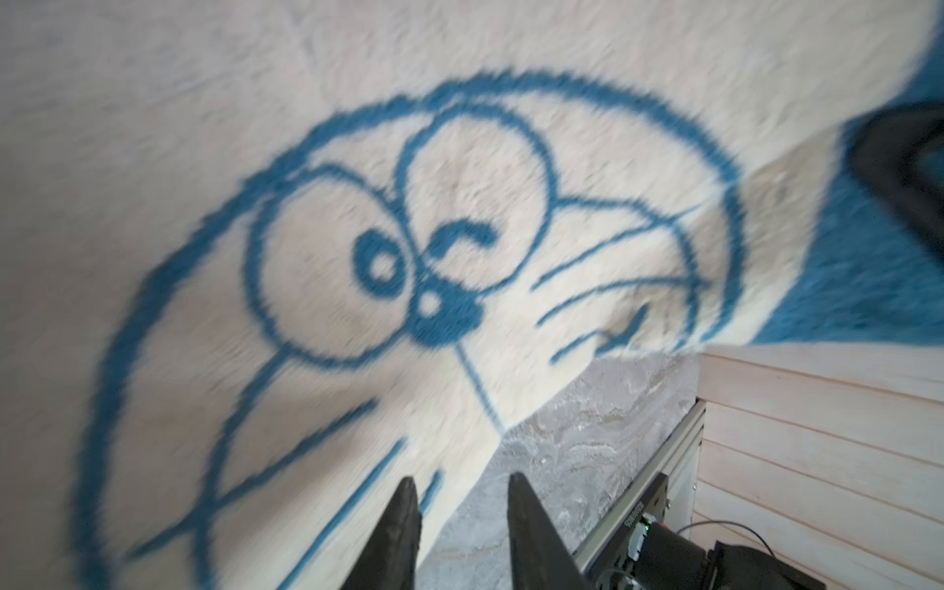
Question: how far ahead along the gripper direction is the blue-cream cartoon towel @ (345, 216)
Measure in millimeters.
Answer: 25

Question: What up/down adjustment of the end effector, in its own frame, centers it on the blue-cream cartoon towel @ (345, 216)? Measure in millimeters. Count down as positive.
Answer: -68

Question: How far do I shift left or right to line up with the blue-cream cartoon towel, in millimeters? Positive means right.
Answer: -29

